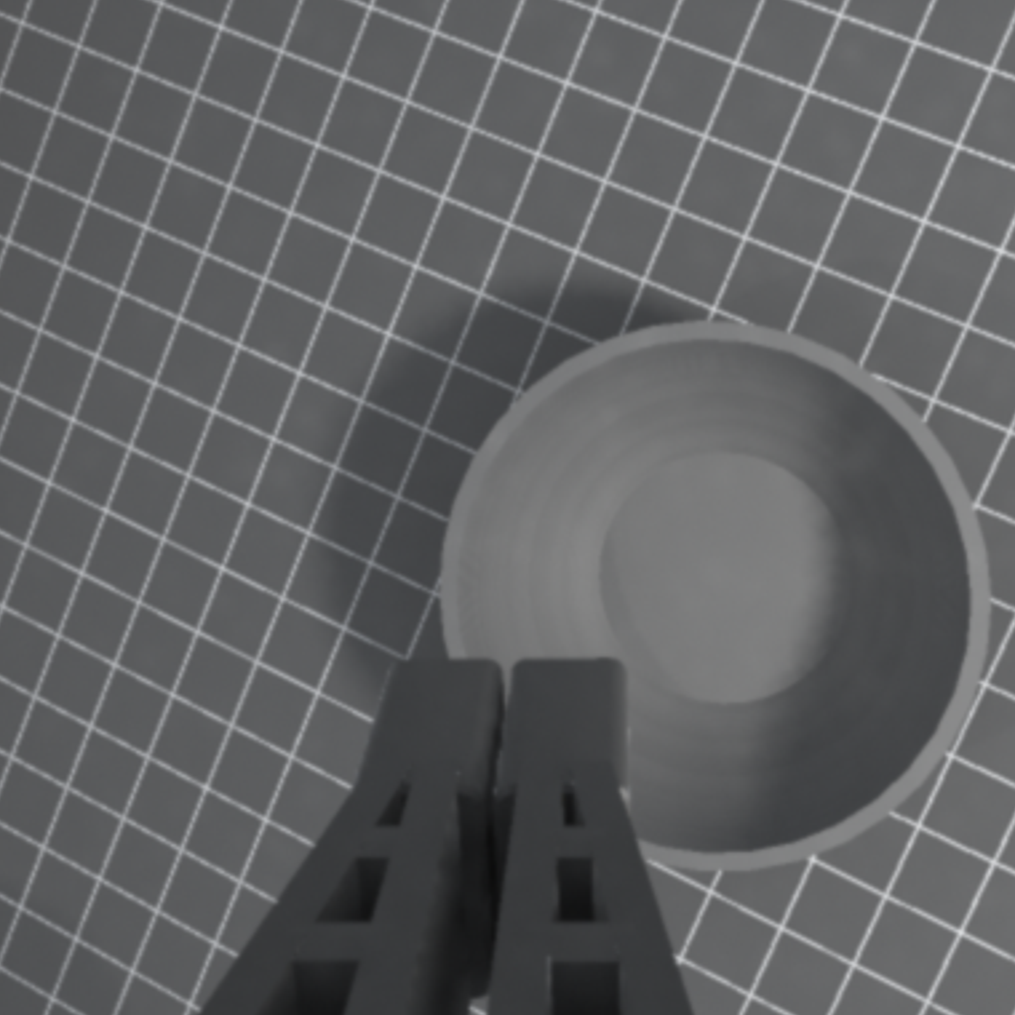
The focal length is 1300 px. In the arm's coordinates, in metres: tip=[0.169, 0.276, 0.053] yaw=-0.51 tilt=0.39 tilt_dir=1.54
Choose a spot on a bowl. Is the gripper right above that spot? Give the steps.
Bowl: at (733, 580)
Spot straight below the gripper: (692, 591)
Error right in the image ≈ 0.007 m
Error up in the image ≈ 0.002 m
Image right, in the arm's axes = (cos(yaw), sin(yaw)) = (cos(-0.51), sin(-0.51)) = (0.873, -0.488)
Image up, in the arm's axes = (-sin(yaw), cos(yaw)) = (0.488, 0.873)
Move = error right * image right + error up * image up = 0.007 * (0.873, -0.488) + 0.002 * (0.488, 0.873) = (0.007, -0.002) m
Target = tip + move = (0.169, 0.276) + (0.007, -0.002) = (0.176, 0.274) m
Distance to move = sqrt(0.007^2 + (-0.002)^2) = 0.007 m
Lined up (within 0.02 m)? 0.007 < 0.02, so yes
